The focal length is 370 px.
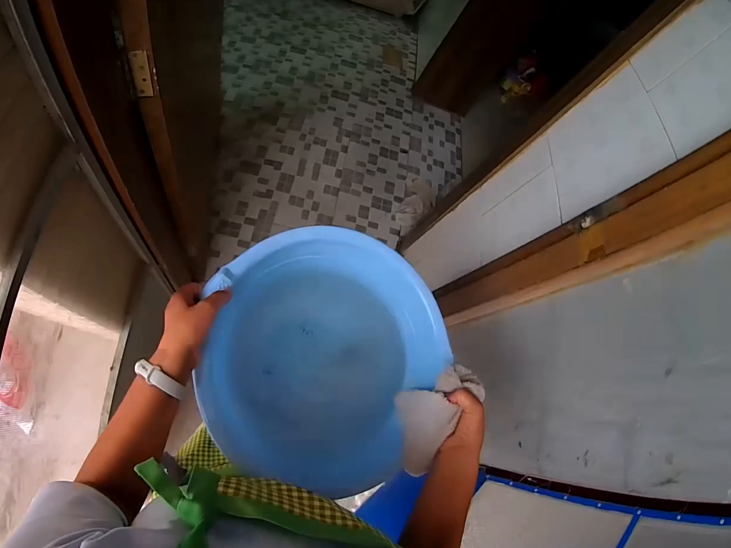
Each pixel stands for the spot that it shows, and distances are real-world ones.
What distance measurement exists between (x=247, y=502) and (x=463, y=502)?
0.881ft

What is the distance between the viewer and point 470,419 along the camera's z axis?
0.440 metres

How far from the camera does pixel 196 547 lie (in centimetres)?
16.4

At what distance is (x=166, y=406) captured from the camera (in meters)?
0.323

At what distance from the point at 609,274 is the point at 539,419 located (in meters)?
0.294

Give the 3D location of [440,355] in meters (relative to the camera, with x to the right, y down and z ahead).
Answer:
(0.116, 0.122, 0.540)

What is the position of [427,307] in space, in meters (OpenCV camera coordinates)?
(0.098, 0.052, 0.568)

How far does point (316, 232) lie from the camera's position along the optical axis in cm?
53.3

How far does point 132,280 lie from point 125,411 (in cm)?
50.3

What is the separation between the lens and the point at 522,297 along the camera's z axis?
69.4 cm

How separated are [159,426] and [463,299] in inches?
29.58

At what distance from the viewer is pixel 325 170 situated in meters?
1.605

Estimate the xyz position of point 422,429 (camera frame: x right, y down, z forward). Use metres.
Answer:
(0.080, 0.204, 0.450)

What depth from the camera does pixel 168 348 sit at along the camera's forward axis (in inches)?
13.13

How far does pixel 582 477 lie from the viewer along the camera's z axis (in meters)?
0.439

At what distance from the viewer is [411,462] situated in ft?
1.441
